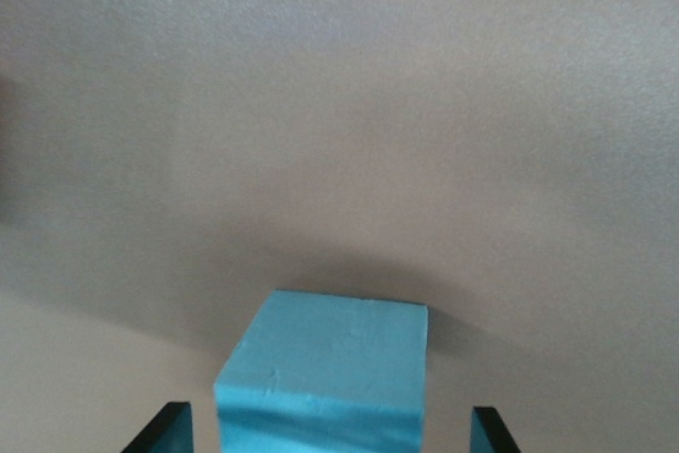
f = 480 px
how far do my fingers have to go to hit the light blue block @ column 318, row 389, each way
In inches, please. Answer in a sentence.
My fingers reach the light blue block @ column 318, row 389 once I move 0.1 inches left, 1.0 inches up and 1.0 inches back.

